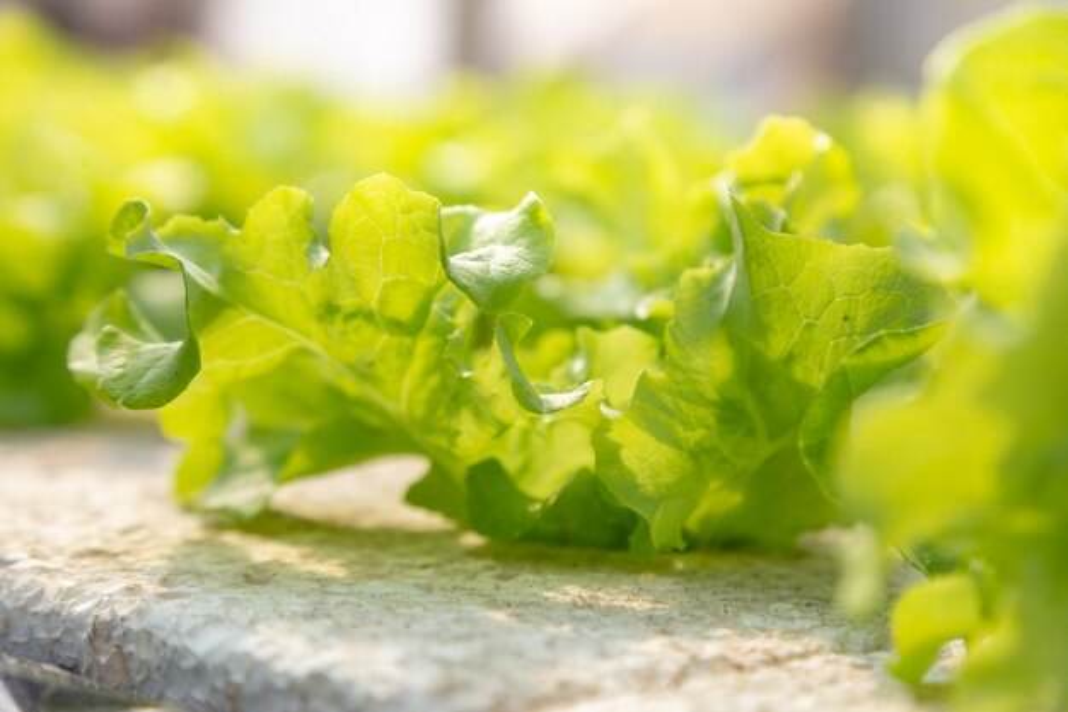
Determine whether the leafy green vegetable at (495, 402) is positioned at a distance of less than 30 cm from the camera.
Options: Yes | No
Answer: No
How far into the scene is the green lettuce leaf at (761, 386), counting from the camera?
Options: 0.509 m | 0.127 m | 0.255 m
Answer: 0.509 m
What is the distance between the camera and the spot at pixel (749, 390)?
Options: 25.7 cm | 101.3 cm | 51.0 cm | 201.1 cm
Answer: 51.0 cm
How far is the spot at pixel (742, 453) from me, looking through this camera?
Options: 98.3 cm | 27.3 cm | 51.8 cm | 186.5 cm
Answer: 51.8 cm
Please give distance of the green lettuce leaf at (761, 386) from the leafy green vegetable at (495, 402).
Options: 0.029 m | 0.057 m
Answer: 0.057 m
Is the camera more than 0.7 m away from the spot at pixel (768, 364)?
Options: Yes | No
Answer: No
